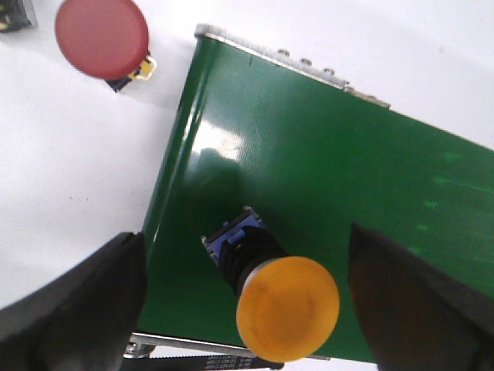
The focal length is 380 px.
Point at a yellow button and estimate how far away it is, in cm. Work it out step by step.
Position in the image: (289, 304)
Edges: (250, 348), (327, 271)
Apparent span = √((327 − 250)² + (348 − 271)²) = 109 px
Physical span ≈ 3.6 cm
Distance = focal length × physical span / apparent span = 380 × 3.6 / 109 = 12.6 cm
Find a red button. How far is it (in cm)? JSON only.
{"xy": [102, 34], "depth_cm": 16.6}
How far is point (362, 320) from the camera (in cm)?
11.3
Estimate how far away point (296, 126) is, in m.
0.20
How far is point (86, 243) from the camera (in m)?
0.25
